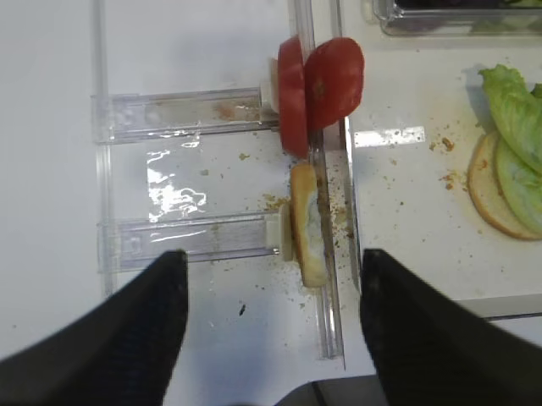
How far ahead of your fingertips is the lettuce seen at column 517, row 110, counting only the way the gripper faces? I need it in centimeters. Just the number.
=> 19.6
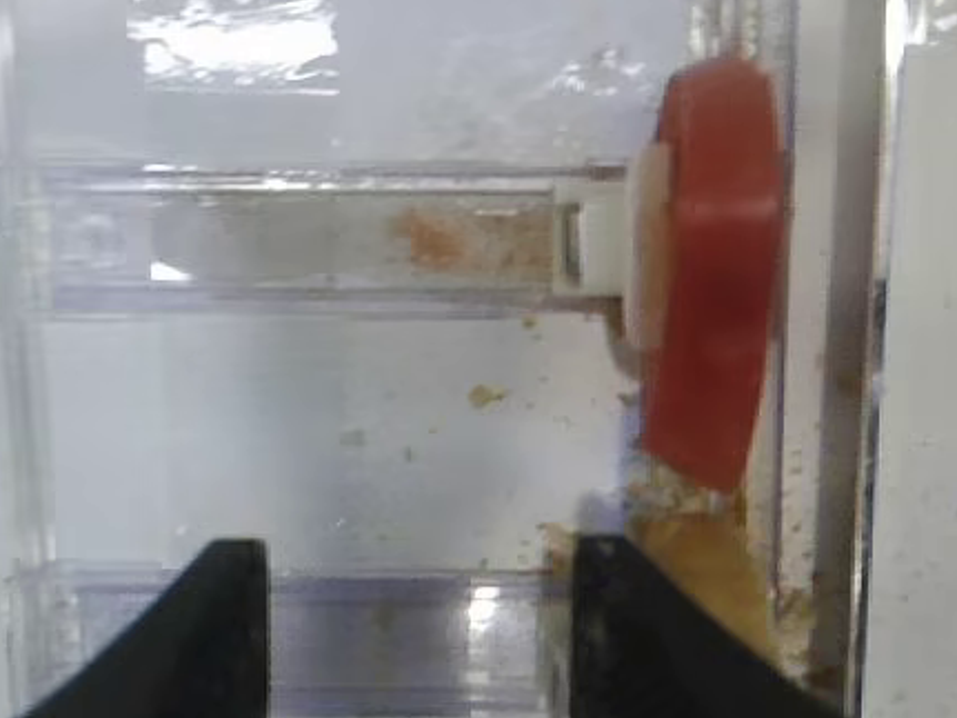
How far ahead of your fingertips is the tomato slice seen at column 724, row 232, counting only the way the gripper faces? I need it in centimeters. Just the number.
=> 7.5
